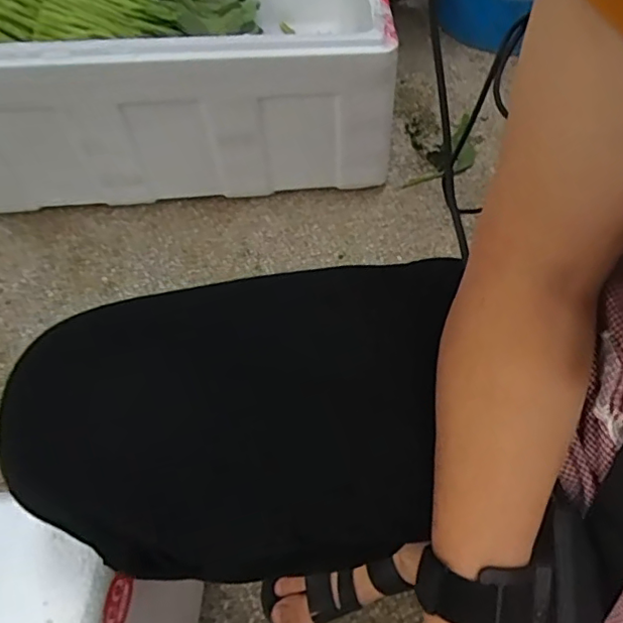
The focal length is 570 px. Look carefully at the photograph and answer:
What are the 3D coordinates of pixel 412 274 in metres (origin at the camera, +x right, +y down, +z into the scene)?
(0.069, -0.025, 0.376)

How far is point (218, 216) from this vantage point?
84.0cm

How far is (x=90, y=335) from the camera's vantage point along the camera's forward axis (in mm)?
295

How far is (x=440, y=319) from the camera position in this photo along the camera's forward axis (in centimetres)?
38.6

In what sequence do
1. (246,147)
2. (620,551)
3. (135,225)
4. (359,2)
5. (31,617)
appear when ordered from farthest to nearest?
(359,2) > (135,225) > (246,147) > (31,617) > (620,551)

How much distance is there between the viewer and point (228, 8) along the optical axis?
90.9 centimetres

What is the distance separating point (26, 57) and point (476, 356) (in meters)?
0.639

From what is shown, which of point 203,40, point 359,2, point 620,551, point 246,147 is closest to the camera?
point 620,551

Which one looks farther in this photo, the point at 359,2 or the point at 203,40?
the point at 359,2

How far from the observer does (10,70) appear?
26.62 inches

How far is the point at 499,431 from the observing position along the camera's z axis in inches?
10.05

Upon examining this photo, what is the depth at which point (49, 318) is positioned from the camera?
76.2 centimetres

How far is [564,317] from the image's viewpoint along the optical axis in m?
0.260

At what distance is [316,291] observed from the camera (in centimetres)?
35.0

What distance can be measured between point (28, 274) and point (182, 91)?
32.7 centimetres

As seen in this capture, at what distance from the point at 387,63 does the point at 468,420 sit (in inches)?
20.55

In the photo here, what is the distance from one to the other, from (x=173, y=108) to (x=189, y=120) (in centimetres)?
2.5

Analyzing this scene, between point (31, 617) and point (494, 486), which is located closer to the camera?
point (494, 486)

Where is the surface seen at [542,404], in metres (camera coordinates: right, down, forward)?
(0.108, 0.043, 0.255)

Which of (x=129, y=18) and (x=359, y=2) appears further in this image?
(x=359, y=2)

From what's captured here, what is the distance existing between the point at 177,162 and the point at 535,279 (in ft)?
2.034

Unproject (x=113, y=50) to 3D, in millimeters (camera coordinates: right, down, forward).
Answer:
(-218, -293, 660)

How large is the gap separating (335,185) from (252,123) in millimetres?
156
